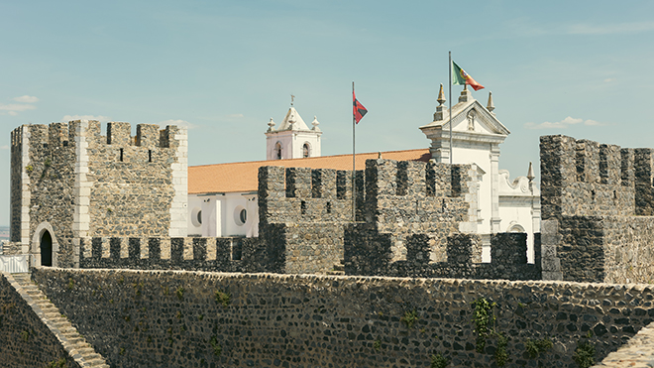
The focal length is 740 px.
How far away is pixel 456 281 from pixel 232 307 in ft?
16.0

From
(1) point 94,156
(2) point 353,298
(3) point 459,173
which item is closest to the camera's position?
(2) point 353,298

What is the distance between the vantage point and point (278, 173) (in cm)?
1641

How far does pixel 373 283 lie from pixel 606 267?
3.62 metres

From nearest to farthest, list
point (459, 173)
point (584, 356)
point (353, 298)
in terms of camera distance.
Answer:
point (584, 356)
point (353, 298)
point (459, 173)

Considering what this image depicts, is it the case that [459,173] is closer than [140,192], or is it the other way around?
[459,173]

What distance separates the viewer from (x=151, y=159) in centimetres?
2117

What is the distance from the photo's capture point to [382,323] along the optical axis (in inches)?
456

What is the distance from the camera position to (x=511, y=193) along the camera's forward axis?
33.0 metres

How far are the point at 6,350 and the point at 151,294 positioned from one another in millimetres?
6811

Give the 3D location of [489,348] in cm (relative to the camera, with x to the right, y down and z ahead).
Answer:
(224, 227, 1027)

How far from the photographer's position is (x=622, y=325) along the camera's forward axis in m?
8.98

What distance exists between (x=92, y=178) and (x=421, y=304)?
1207 cm

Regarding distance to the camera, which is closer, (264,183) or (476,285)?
(476,285)

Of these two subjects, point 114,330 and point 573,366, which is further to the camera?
point 114,330

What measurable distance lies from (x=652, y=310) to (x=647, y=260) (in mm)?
5015

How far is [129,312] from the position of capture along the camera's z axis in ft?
53.6

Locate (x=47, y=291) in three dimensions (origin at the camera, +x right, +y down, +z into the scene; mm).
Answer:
(-7287, 2786, 19359)

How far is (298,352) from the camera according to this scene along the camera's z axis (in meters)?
12.7

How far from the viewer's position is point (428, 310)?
11.0 meters

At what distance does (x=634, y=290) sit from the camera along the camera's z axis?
29.3 feet

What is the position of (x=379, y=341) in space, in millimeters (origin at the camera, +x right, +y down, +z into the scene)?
(810, 2454, 11586)

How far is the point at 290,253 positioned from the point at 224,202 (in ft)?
74.6
